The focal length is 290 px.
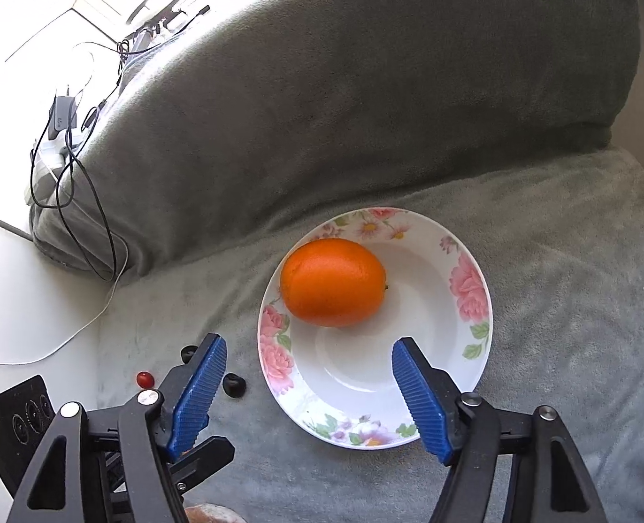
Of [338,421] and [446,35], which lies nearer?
[446,35]

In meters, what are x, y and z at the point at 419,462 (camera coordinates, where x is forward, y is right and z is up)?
(0.169, 0.075, -0.149)

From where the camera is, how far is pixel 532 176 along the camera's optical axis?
0.200 m

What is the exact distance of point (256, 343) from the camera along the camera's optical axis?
26.8cm

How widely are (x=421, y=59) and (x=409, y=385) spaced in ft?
0.620

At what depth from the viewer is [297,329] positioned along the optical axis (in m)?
0.239

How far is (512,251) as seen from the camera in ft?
0.626

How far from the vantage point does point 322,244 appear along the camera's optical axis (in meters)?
0.202

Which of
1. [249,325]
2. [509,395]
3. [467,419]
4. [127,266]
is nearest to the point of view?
[467,419]

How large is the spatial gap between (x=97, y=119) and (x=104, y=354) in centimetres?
40.4

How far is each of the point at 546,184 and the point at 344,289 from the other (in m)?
0.200

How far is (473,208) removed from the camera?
0.712ft

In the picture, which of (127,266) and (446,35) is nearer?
(446,35)

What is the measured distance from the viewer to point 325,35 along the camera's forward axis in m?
0.138

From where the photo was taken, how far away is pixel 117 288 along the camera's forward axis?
44.0 cm

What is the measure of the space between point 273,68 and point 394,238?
0.152m

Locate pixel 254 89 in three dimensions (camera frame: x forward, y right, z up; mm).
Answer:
(174, -46, 121)
